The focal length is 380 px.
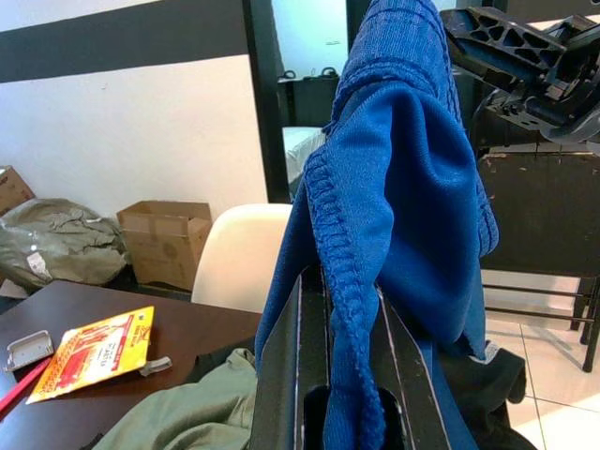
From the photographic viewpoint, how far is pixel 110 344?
1.648 feet

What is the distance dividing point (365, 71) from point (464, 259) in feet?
0.196

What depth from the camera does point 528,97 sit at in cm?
20.1

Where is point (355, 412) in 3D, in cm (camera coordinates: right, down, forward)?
(0.9, 3.1, 6.3)

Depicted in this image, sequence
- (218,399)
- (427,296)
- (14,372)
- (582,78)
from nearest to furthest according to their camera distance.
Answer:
(427,296)
(582,78)
(218,399)
(14,372)

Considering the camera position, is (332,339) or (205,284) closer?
(332,339)

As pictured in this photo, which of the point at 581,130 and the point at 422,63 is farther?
the point at 581,130

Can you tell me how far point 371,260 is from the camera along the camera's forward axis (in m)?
0.076

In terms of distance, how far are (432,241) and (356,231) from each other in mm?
37

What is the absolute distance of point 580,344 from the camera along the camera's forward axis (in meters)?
1.215

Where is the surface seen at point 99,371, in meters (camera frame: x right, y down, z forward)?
(-0.251, 0.183, 0.464)

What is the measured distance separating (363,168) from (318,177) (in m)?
0.011

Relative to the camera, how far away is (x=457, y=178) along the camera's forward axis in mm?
101

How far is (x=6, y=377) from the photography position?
1.601 feet

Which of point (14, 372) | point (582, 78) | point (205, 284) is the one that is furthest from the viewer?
point (205, 284)

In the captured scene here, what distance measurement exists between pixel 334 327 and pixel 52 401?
0.519 meters

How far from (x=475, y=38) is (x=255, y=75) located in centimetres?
117.7

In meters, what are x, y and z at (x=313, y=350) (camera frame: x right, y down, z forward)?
(0.002, 0.023, 0.068)

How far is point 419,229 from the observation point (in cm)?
10.5

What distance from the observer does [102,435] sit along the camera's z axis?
39.5 cm

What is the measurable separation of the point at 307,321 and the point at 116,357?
49.3 centimetres

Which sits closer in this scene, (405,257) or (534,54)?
(405,257)

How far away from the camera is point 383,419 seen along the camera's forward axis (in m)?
0.061
